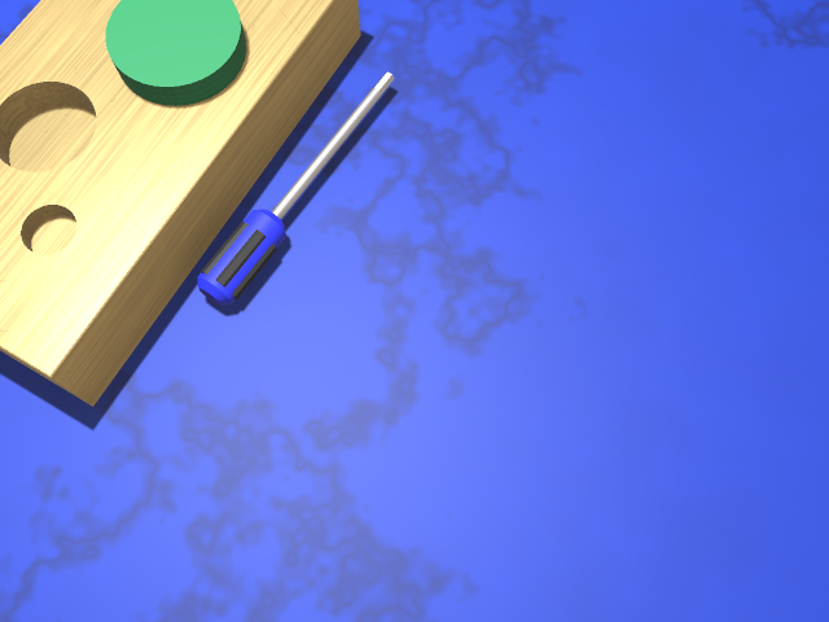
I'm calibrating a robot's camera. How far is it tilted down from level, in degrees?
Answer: 70°.
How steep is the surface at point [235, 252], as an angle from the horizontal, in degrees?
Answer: 7°.
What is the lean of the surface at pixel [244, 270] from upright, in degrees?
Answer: 38°.
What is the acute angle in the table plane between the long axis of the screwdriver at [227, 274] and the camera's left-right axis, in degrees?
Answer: 56°.
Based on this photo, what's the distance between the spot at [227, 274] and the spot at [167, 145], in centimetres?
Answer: 5 centimeters.
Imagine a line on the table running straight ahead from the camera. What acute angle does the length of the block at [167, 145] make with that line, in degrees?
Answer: 29°.
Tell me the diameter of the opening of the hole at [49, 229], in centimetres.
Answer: 2 centimeters.
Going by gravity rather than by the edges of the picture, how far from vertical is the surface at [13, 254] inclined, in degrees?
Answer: 90°.
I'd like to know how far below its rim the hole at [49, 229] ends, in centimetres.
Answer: 1 centimeter.
